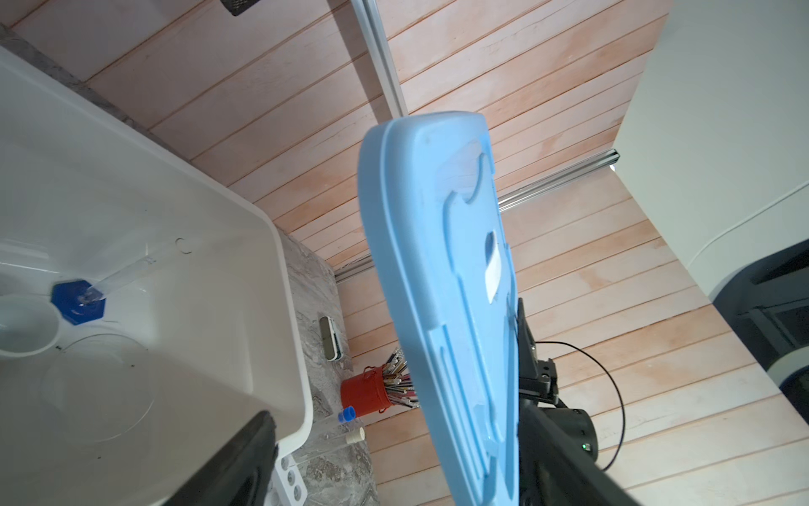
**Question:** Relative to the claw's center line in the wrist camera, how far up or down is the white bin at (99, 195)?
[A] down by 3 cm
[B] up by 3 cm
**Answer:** B

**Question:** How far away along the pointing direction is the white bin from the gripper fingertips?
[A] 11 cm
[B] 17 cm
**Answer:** B

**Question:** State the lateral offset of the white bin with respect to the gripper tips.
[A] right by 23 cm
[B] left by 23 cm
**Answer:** B

